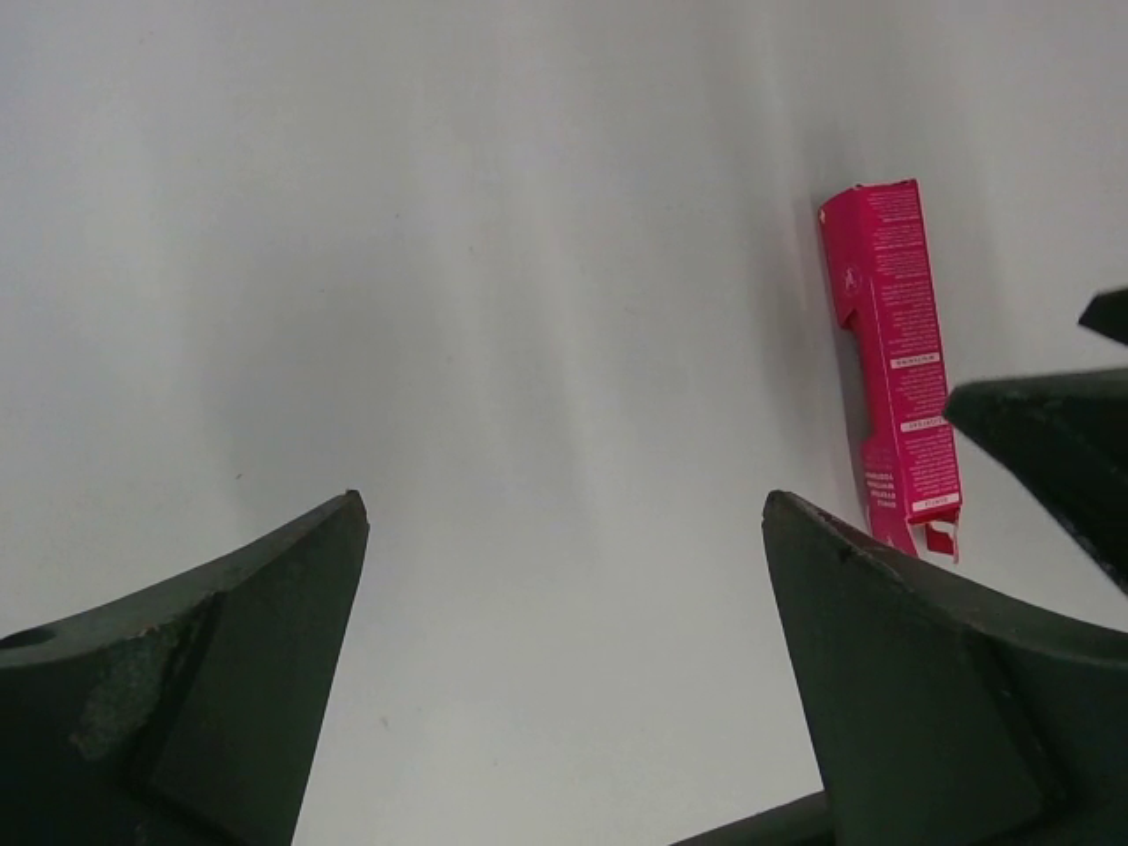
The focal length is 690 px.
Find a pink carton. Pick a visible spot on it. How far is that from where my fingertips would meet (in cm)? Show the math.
Where the fingertips would meet: at (561, 510), depth: about 14.9 cm
Pink carton: at (871, 228), depth: about 31.1 cm
Forward = object depth - fingertip depth = 31.1 - 14.9 = 16.2 cm
Right of the fingertips: about 13.9 cm
Down from the fingertips: about -10.8 cm
Total distance = sqrt(forward^2 + right^2 + down^2) = sqrt(16.2^2 + 13.9^2 + (-10.8)^2) = 23.9 cm
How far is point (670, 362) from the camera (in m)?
0.328
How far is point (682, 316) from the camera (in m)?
0.329
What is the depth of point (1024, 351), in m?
0.370
